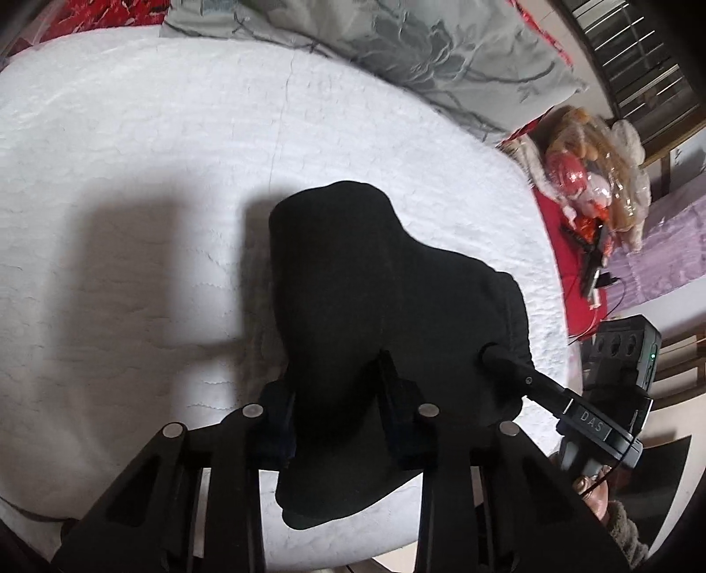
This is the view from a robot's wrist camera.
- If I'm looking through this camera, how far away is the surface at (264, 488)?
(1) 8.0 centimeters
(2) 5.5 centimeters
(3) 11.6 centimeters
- (3)
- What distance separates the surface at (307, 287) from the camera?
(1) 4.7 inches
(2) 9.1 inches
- (1)
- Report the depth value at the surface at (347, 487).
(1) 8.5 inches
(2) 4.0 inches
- (2)
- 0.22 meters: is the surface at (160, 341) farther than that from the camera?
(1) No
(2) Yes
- (1)
